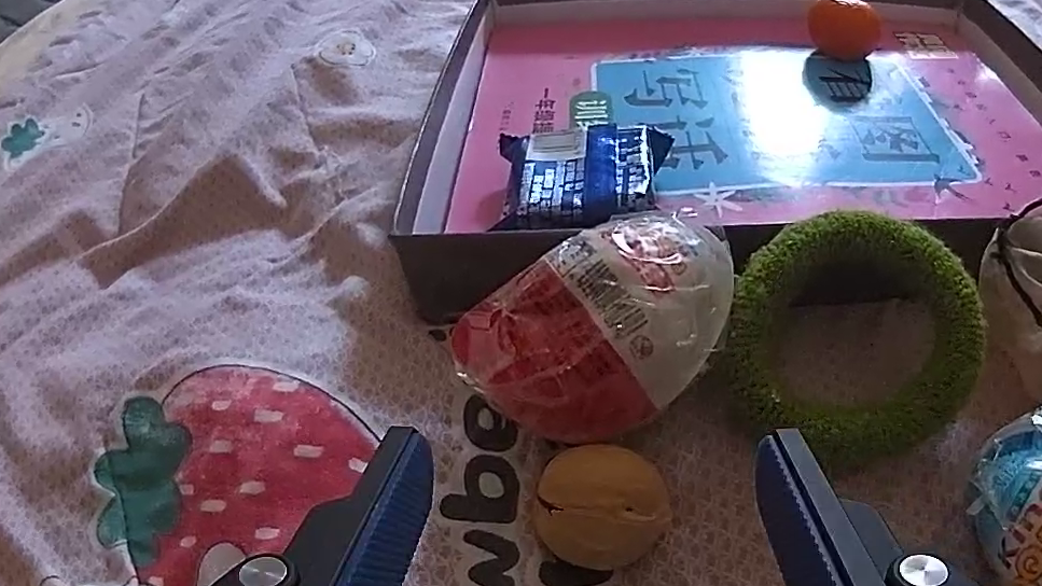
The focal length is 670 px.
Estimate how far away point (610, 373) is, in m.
0.160
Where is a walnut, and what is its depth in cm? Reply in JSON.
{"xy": [602, 505], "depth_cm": 15.4}
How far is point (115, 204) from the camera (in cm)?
26.8
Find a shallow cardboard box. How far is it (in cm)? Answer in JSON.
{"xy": [450, 87], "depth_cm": 28.7}
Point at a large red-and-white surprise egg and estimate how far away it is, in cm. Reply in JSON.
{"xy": [595, 334], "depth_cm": 15.9}
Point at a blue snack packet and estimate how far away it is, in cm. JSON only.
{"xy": [583, 169], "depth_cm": 22.9}
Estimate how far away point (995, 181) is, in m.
0.255
